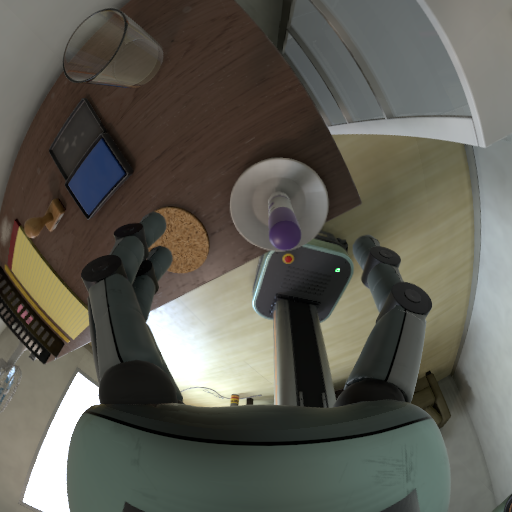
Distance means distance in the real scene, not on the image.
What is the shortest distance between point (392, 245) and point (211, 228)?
122.3 cm

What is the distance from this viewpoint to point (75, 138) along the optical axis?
0.210 m

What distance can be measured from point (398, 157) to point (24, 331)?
1891 millimetres

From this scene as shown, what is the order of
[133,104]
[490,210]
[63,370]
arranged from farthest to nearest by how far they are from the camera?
[63,370], [490,210], [133,104]

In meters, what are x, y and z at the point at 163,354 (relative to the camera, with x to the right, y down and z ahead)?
(-0.846, 0.901, 1.776)

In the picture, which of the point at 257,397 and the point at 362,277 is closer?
the point at 362,277

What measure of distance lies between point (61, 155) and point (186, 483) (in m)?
0.395

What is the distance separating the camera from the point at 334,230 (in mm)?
1121

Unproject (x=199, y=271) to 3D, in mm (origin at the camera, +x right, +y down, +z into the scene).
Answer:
(-82, 22, 313)

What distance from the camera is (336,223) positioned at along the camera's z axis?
1101mm

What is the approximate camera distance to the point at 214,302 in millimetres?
1405

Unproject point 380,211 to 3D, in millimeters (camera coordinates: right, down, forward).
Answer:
(669, -239, 1049)

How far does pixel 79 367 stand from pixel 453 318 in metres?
3.827

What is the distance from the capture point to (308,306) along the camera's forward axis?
1011mm

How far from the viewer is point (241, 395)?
6.889 ft

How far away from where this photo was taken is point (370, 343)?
6.2 cm

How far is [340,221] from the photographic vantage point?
1094 mm

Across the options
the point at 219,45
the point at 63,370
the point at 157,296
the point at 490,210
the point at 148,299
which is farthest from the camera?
the point at 63,370

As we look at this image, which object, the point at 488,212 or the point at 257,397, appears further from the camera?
the point at 257,397

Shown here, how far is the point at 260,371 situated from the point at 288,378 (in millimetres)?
1314

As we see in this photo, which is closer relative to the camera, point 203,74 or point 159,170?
point 203,74

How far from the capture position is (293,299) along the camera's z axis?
102.8 centimetres

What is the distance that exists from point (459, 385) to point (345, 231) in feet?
10.333
